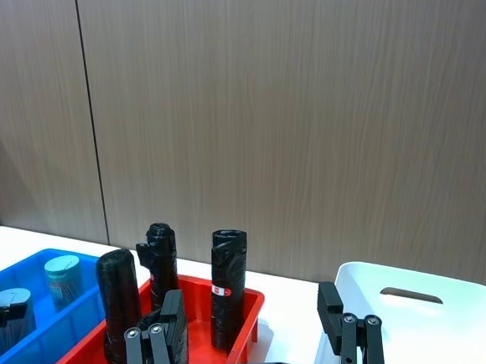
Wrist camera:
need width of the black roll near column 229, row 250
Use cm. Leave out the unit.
4.1
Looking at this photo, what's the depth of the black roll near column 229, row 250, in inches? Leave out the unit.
16.3
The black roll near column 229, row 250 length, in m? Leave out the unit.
0.166
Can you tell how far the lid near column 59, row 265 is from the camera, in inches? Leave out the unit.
19.7
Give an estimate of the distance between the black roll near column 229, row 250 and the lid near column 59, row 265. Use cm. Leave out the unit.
28.1
